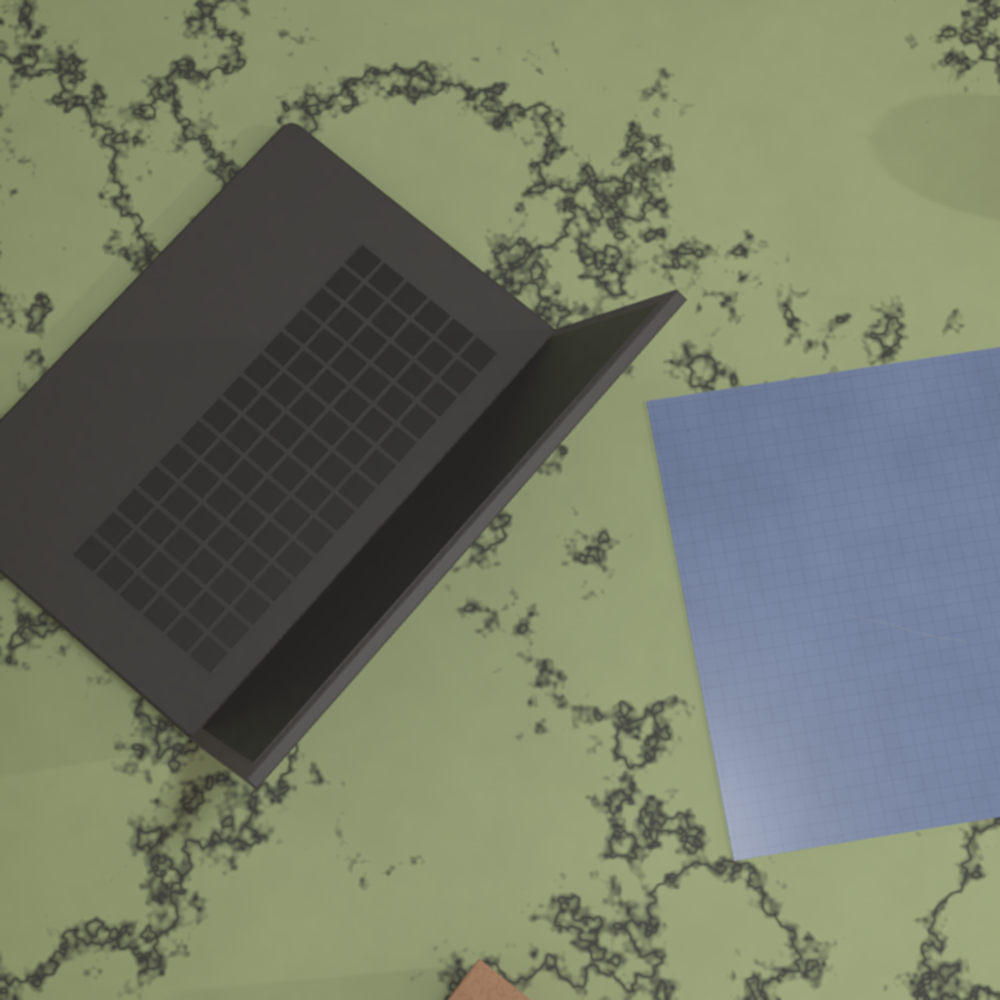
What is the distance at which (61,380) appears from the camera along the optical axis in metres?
1.23

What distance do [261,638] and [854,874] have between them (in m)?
0.38

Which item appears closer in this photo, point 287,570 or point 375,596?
point 375,596

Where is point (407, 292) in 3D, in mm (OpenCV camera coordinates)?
(-58, -130, 1241)

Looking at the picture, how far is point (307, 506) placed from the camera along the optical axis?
120.6cm

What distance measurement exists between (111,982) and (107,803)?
0.337 ft

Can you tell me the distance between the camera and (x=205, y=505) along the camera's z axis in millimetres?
1205

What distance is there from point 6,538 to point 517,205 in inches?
15.00

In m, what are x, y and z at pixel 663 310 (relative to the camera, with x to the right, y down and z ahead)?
(0.085, -0.099, 1.037)

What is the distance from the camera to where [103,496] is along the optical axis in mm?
1206

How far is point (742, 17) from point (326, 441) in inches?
15.64

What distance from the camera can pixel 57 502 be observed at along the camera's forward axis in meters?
1.21

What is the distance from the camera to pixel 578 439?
48.44 inches

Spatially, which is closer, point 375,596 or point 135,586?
point 375,596

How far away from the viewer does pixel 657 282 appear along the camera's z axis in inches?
49.52

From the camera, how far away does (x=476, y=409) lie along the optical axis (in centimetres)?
122.2

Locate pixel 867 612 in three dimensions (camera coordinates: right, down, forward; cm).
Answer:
(22.2, 6.8, 120.2)

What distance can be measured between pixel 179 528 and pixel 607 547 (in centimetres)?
26.0

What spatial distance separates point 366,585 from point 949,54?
0.54 m

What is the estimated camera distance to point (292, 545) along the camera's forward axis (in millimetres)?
1198
